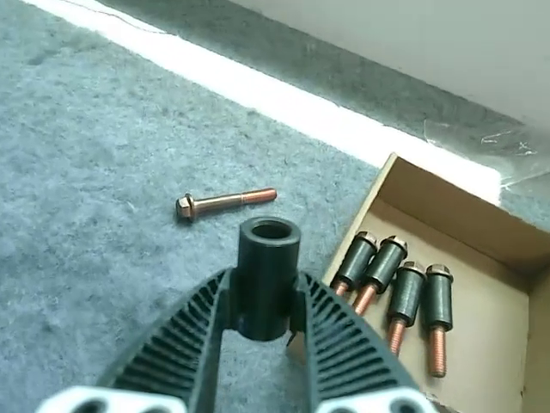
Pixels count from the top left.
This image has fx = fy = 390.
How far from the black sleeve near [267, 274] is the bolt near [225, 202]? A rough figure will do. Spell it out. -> Seventeen centimetres.
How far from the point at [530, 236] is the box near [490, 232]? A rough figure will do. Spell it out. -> Three centimetres.
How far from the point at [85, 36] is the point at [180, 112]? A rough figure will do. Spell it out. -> Thirteen centimetres.
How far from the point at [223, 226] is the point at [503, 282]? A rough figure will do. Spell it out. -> Twenty-two centimetres.
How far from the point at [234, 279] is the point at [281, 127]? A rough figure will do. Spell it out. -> Twenty-five centimetres.
